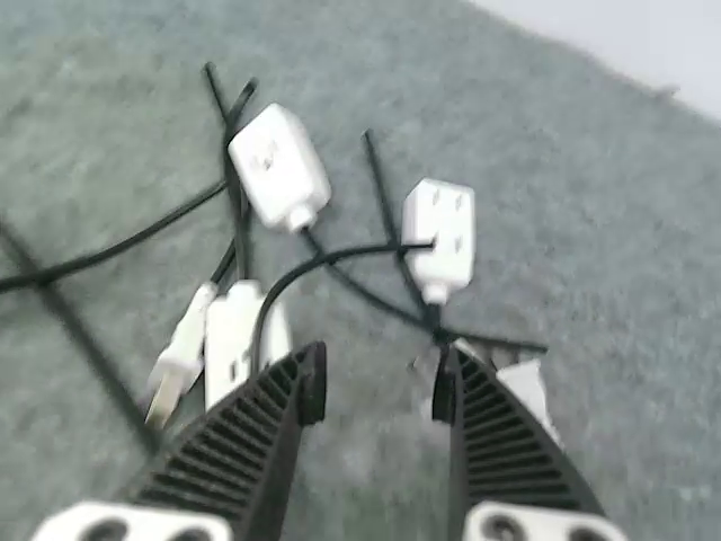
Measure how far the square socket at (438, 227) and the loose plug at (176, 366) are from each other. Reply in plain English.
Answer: 5.0 in or so.
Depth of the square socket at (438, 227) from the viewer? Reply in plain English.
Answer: 9.3 in or so.
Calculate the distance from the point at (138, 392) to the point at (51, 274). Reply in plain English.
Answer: My estimate is 2.2 in.
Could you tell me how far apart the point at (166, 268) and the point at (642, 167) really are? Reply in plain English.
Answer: Close to 12.2 in.
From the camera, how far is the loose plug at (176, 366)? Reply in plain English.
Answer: 6.7 in.
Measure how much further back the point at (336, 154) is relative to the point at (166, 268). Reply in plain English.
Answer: 2.4 in, approximately.
